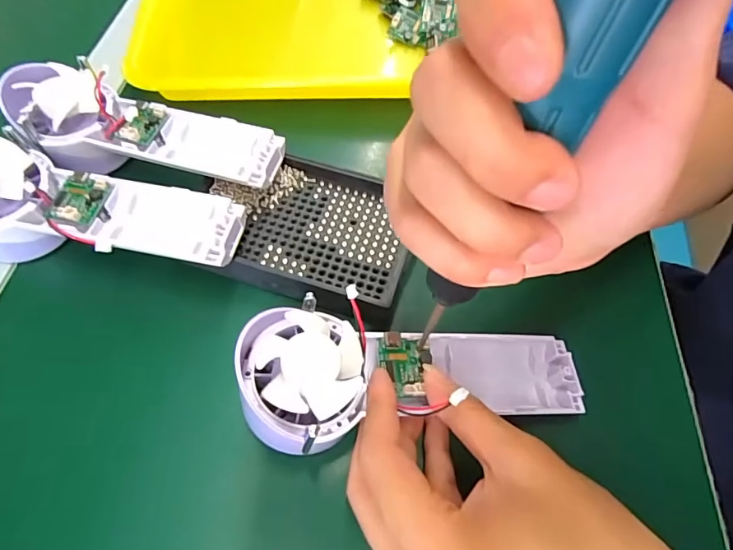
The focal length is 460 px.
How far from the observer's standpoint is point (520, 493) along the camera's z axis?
165 millimetres

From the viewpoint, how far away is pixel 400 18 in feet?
1.30

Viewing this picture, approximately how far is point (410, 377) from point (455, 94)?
0.15 metres

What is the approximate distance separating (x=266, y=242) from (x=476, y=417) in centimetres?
15.6

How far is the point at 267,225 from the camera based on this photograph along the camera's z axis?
0.927 feet

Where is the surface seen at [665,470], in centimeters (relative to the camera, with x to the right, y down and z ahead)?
(16.0, 10.5, 24.8)

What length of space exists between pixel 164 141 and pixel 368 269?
0.16 meters

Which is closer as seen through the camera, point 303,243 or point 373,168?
point 303,243

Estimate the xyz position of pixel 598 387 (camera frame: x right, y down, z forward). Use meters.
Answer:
(0.137, 0.067, 0.273)

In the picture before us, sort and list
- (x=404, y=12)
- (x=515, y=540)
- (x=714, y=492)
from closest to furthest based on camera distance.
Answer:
(x=515, y=540)
(x=714, y=492)
(x=404, y=12)

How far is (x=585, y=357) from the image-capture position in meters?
0.28

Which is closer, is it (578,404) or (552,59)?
(552,59)

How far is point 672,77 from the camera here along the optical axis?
128 millimetres

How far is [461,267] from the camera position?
0.475ft

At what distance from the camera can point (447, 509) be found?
0.16 m

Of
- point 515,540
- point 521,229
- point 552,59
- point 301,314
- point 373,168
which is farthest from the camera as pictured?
point 373,168

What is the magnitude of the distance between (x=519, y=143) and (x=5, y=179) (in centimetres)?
27.9

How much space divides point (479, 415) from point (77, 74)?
315mm

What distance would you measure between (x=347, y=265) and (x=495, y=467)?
13.8cm

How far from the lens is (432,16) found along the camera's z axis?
39.0cm

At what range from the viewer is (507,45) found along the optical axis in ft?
0.34

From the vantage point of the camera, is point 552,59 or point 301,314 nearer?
point 552,59

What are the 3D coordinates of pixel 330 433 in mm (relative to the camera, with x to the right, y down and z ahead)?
(-17, 72, 204)
